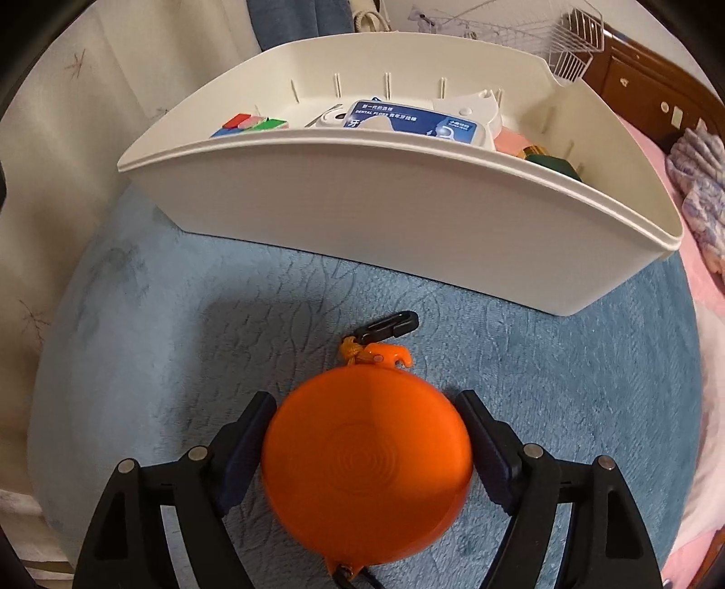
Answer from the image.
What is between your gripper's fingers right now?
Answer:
an orange round case
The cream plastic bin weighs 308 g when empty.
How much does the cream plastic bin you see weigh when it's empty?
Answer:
308 g
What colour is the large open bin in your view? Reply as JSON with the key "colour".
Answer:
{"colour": "cream"}
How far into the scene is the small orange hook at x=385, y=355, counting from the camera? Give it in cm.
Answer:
approx. 11.0 cm
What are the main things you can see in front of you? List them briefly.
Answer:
round case, plastic bin, dental floss box, wire rack, curtain
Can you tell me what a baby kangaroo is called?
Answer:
a joey
